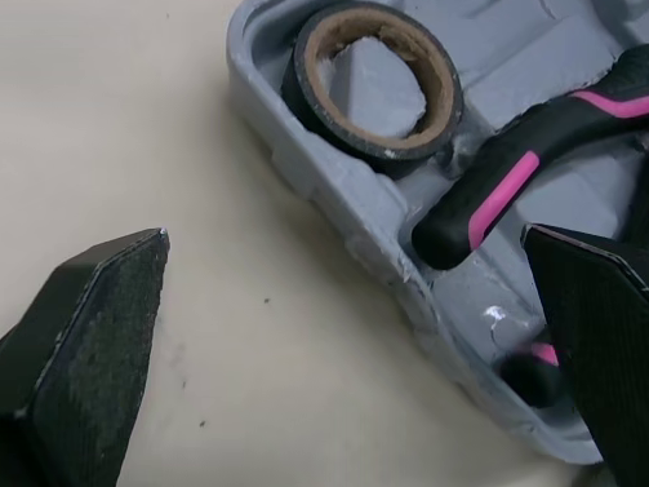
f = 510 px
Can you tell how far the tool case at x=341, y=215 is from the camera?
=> about 4.2 inches
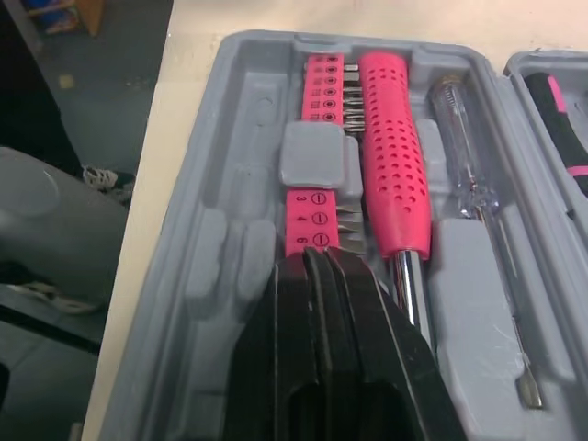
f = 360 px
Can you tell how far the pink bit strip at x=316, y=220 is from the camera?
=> about 4.5 inches
